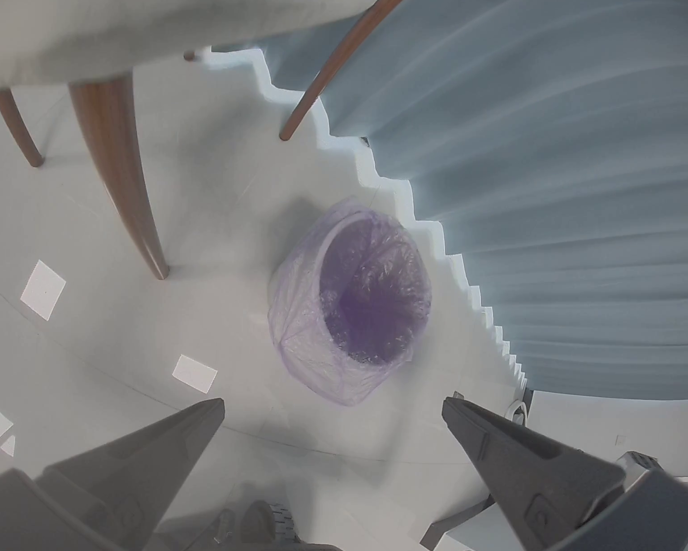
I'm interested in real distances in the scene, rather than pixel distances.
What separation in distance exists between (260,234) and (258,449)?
492 mm

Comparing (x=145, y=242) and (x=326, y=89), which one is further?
(x=326, y=89)

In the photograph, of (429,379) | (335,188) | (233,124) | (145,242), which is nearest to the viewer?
(145,242)

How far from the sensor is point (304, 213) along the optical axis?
1.826ft

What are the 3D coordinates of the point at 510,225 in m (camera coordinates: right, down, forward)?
(0.557, -0.172, 0.682)

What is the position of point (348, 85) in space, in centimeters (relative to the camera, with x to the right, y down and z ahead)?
(2.0, -49.7, 51.7)

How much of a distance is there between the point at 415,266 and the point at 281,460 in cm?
54.0

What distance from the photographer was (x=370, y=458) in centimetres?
59.9

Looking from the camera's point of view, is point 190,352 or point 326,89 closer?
point 190,352

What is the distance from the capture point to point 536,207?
594 mm

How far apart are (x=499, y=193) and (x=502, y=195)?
0.011 meters

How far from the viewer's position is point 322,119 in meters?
0.628

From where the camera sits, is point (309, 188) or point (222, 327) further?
point (309, 188)

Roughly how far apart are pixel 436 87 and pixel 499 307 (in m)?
1.024

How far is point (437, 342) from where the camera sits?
2.780 ft

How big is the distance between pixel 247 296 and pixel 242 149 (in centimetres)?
34.1

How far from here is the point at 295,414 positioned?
0.499 meters

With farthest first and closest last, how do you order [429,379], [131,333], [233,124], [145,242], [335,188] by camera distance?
[429,379] > [335,188] > [233,124] > [131,333] > [145,242]

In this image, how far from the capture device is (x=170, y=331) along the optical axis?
38.0 cm

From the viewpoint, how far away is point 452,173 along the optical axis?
0.669 m

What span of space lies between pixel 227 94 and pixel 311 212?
38.9 cm

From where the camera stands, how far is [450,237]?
88.3 cm

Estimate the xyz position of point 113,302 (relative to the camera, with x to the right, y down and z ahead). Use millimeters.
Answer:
(-442, 46, 322)
